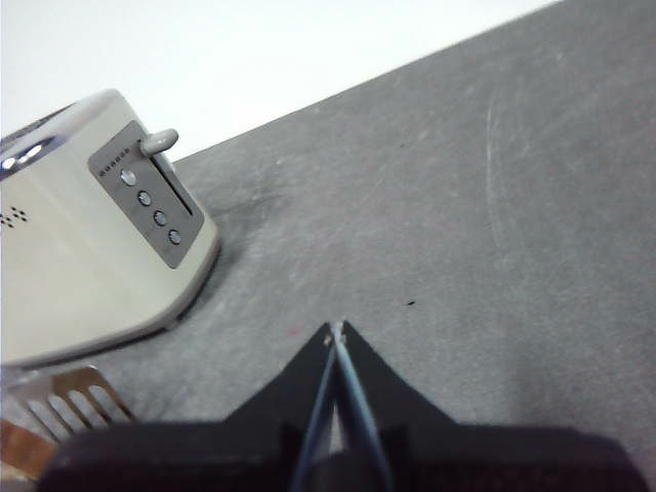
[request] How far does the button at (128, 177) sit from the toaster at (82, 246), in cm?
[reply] Around 6 centimetres, point to point.
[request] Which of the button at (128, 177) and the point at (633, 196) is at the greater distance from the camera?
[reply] The button at (128, 177) is deeper.
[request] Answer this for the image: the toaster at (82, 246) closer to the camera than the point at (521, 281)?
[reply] no
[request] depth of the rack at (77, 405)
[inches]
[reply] Estimated at 13 inches.
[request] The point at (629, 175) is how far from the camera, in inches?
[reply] I'd say 12 inches.
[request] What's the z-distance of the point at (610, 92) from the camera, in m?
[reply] The point at (610, 92) sits about 0.41 metres away.
